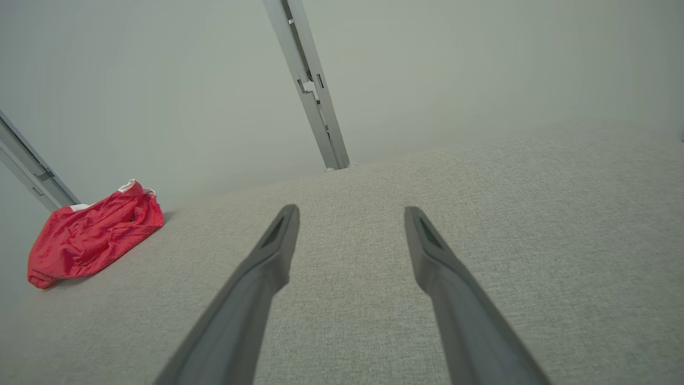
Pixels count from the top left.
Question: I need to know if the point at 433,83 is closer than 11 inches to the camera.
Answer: No

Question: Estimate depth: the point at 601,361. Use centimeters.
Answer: About 15.0 centimeters

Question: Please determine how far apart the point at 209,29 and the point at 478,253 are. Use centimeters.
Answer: About 75.8 centimeters

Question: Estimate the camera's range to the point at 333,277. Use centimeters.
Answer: About 26.0 centimeters

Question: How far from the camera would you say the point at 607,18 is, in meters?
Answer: About 0.546 meters

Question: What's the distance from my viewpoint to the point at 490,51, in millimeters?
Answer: About 607 millimeters

